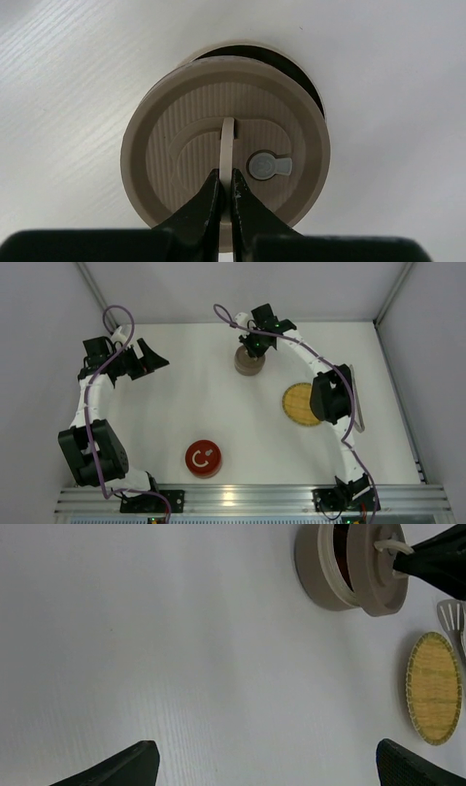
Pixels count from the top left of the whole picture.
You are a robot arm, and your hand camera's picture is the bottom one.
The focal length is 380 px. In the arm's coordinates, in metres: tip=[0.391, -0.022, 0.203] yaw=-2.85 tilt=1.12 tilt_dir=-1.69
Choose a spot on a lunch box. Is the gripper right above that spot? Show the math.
Lunch box: at (319, 566)
Going straight down, the gripper lands at: (114, 744)
Gap right in the image: about 0.191 m
Gap up in the image: about 0.186 m
Image right, in the arm's axes = (cos(yaw), sin(yaw)) = (cos(-2.85), sin(-2.85)) = (-0.958, -0.287)
Image up, in the arm's axes = (-sin(yaw), cos(yaw)) = (0.287, -0.958)
Move = gap right * image right + gap up * image up = 0.191 * (-0.958, -0.287) + 0.186 * (0.287, -0.958) = (-0.130, -0.233) m
Target = tip + move = (0.391, -0.022) + (-0.130, -0.233) = (0.261, -0.255) m
Distance to move = sqrt((-0.130)^2 + (-0.233)^2) = 0.267 m
Lined up (within 0.02 m)? 0.267 >= 0.02, so no
